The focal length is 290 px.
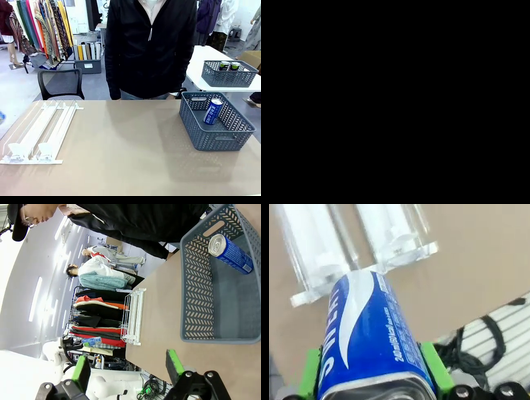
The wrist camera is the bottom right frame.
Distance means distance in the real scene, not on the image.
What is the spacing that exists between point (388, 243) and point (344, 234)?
0.234 feet

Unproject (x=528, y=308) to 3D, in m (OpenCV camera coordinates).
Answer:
(0.329, 0.019, 0.690)

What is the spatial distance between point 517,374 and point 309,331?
0.538 m

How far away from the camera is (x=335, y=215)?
44.2cm

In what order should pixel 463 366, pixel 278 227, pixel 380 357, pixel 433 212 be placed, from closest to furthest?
pixel 380 357 → pixel 278 227 → pixel 433 212 → pixel 463 366

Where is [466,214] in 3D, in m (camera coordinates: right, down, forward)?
(0.122, -0.152, 0.489)

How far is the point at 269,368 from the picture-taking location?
133.8 centimetres

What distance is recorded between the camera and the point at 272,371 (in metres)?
1.342

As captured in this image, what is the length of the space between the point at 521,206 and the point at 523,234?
5.6 centimetres

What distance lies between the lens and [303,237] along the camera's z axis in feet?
1.413

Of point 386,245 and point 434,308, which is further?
point 434,308

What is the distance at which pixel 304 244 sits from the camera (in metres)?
0.432

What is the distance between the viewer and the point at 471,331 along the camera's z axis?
26.11 inches

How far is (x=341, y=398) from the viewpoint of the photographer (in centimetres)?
10.7

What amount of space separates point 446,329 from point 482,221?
0.668ft

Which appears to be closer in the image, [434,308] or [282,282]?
[282,282]

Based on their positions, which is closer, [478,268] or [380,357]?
[380,357]

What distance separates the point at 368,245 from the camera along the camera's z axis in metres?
0.458

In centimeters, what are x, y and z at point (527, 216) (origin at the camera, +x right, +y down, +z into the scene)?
(25.3, -16.1, 51.5)

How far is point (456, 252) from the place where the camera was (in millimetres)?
492

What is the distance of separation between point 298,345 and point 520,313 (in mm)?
523

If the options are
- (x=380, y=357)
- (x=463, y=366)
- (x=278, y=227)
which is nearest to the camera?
(x=380, y=357)

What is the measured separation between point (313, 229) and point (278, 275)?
9.4 cm
